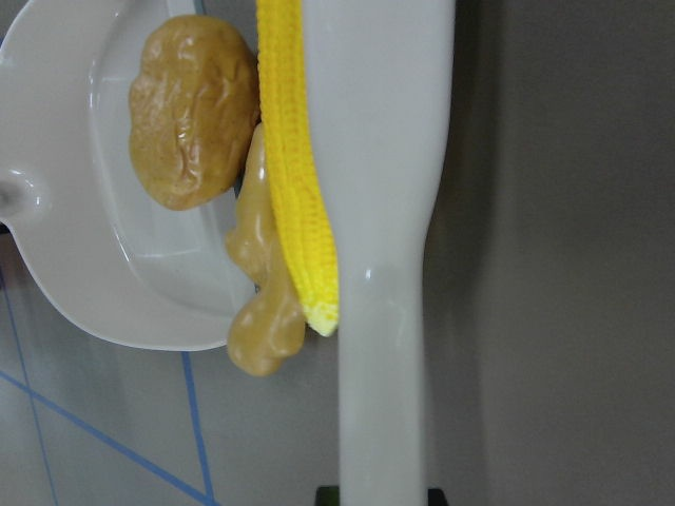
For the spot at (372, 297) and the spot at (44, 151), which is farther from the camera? The spot at (44, 151)
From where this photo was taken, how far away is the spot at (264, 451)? 32.4 centimeters
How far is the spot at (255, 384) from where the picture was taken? 31.4 centimeters
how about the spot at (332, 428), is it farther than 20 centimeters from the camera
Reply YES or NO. YES
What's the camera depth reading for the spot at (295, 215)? 20.2 centimeters
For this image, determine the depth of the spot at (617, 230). 16.4 centimeters
